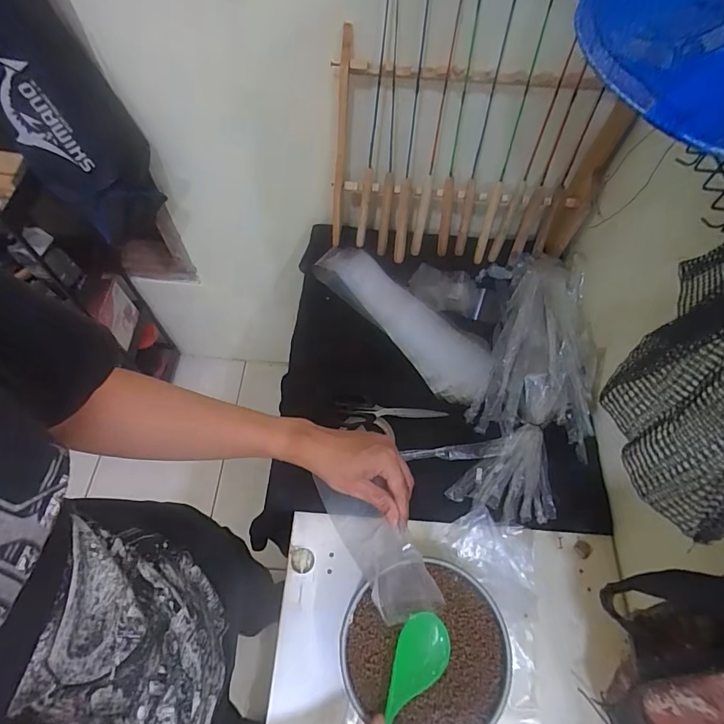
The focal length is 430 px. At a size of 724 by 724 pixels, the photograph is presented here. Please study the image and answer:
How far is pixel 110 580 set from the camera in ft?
0.972

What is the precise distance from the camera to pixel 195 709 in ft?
1.137

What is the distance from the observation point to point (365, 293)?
2.782 feet

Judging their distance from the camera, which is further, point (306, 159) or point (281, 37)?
point (306, 159)

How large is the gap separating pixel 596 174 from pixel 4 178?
107.0 centimetres

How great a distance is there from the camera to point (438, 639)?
0.527 m

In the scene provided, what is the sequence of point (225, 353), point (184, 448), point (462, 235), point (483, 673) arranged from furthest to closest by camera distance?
point (225, 353) → point (462, 235) → point (483, 673) → point (184, 448)

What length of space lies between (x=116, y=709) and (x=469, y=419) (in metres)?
0.591

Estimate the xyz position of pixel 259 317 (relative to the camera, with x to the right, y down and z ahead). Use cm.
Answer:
(-31.2, -13.4, 131.3)

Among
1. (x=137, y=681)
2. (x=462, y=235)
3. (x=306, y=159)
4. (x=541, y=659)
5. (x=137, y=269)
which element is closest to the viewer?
(x=137, y=681)

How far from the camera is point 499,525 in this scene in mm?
660

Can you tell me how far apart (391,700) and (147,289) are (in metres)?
1.120

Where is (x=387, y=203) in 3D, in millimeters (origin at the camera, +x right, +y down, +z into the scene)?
(52, -327, 894)

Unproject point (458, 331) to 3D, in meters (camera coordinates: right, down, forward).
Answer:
(0.182, -0.057, 0.818)

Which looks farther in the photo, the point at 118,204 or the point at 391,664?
the point at 118,204

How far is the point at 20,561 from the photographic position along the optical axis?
19.7 cm

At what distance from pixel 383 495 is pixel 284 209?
26.67 inches

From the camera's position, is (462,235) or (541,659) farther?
(462,235)

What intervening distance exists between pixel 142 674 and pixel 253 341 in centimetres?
118.3

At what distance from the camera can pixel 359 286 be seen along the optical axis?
85.0 centimetres

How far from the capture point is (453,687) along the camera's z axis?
51.7 centimetres

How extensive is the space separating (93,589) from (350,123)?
76.6cm

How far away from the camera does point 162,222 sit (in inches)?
38.47
